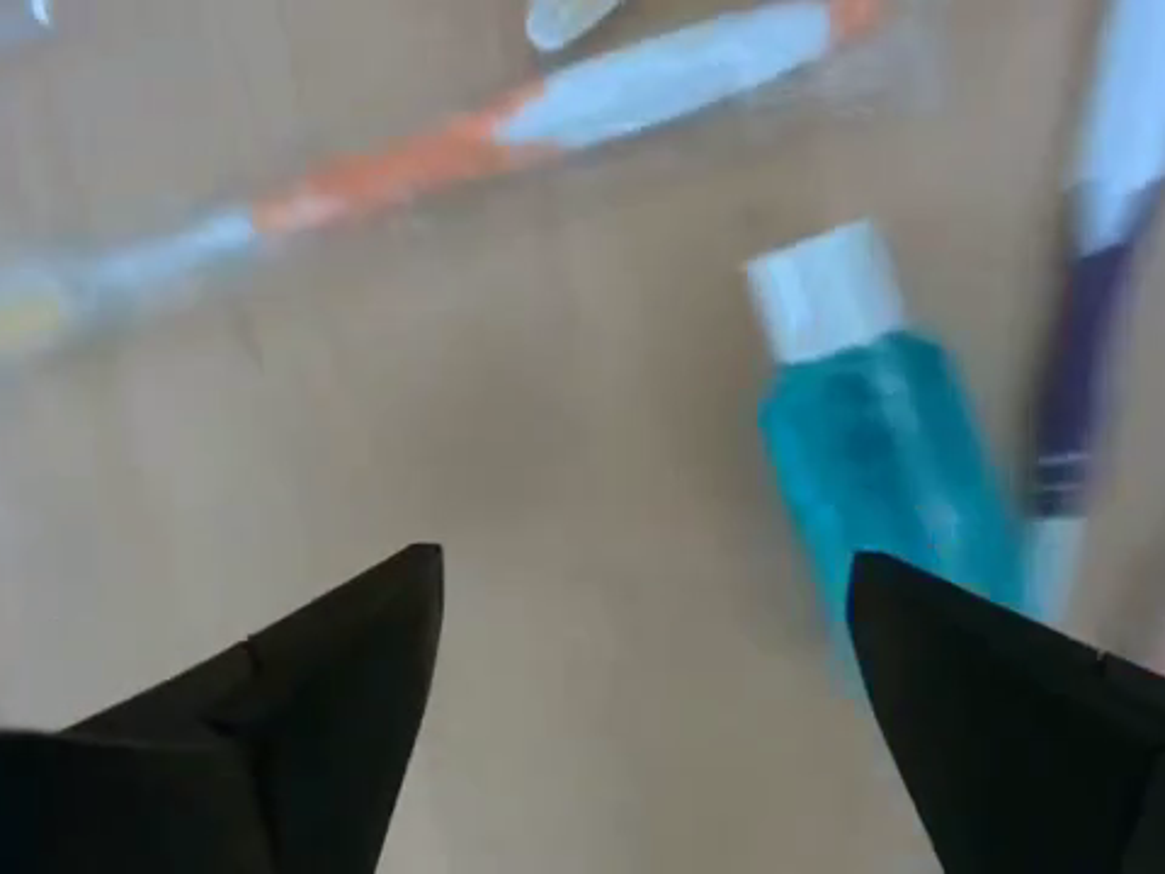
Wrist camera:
Starting from the centre of the picture, which direction leads toward the white cap at pixel [823, 287], left or right?
=> right
Which side of the photo is the bottle at pixel [889, 484] on, left or right?
=> right
To get the white cap at pixel [823, 287] more centred, should the arm rotate the camera a bit left?
=> no
In a Cartesian frame with y pointing up over the image, would subtracting the y of the bottle at pixel [889, 484] from the y of the white cap at pixel [823, 287] give a positive or negative number?
=> positive
